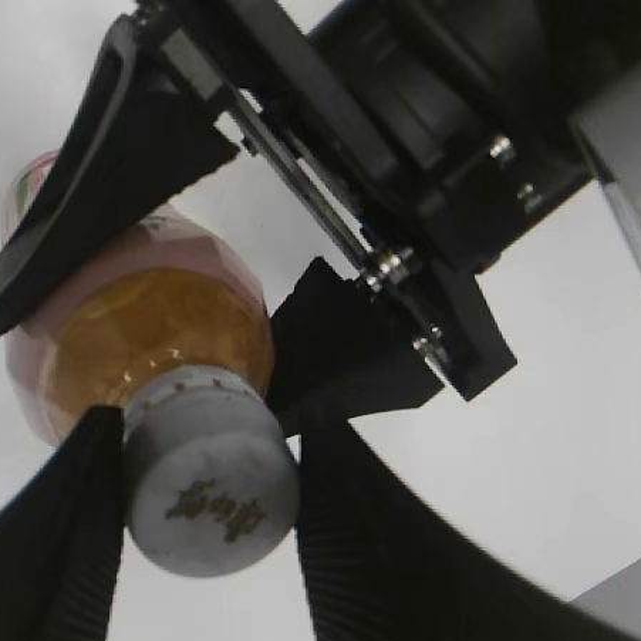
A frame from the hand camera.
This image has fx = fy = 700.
the cap at column 211, row 491 z-depth - 4.4 inches
